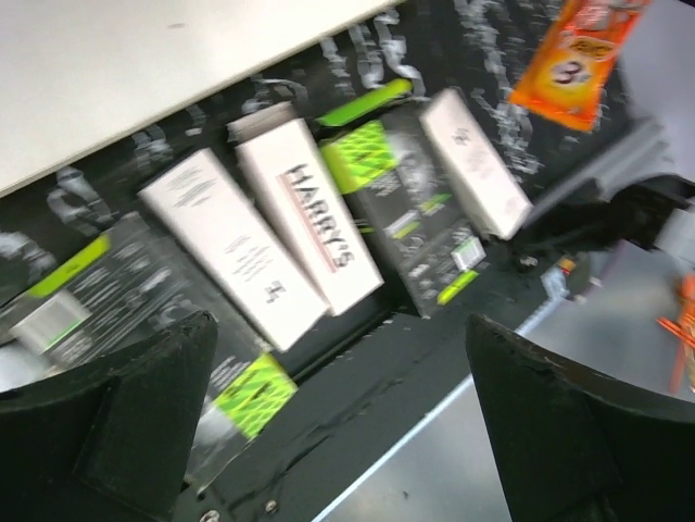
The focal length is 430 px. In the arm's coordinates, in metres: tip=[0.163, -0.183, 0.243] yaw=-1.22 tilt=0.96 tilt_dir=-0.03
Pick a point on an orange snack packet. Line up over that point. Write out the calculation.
Orange snack packet: pixel (560, 86)
Where the gripper would land: (224, 287)
Offset right in the picture ≈ 0.250 m
Offset up in the picture ≈ 0.168 m
Picture right, in the arm's axes = (cos(yaw), sin(yaw)) = (cos(-1.22), sin(-1.22)) = (0.344, -0.939)
Picture up, in the arm's axes = (-sin(yaw), cos(yaw)) = (0.939, 0.344)
Move = offset right × picture right + offset up × picture up = 0.250 × (0.344, -0.939) + 0.168 × (0.939, 0.344) = (0.244, -0.177) m
Goal = tip + move = (0.163, -0.183) + (0.244, -0.177) = (0.407, -0.360) m
Length of the move = √(0.244² + (-0.177)²) = 0.301 m
Lined up before the move (within 0.02 m)? 0.301 ≥ 0.02, so no
